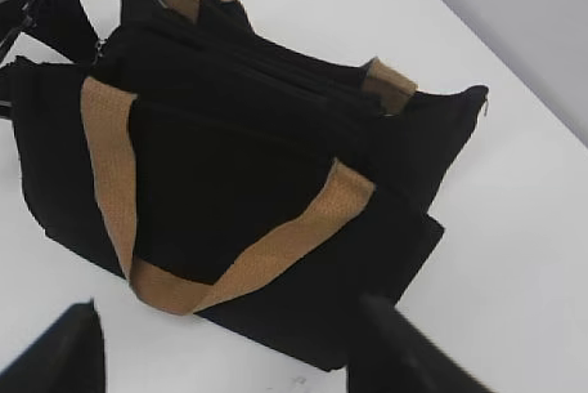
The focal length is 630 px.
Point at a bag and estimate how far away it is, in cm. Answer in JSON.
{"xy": [247, 192], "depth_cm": 33.1}
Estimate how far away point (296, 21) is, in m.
0.547
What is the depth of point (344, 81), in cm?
32.0
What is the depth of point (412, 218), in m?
0.308
